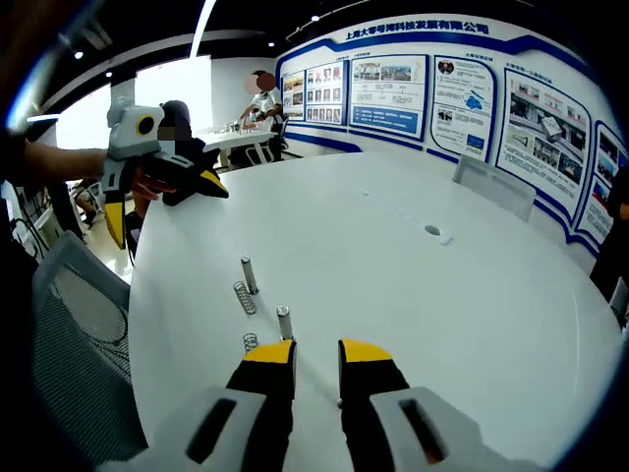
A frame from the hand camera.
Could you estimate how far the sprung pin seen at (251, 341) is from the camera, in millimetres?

Approximately 205mm.

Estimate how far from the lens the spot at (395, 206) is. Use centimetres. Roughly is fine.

Approximately 51cm.

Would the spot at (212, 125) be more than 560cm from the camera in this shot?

No.

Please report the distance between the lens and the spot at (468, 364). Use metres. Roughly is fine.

Approximately 0.17m.

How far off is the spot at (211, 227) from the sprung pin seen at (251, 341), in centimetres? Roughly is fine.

Approximately 29cm.

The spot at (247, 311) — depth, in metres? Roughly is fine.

Approximately 0.24m.

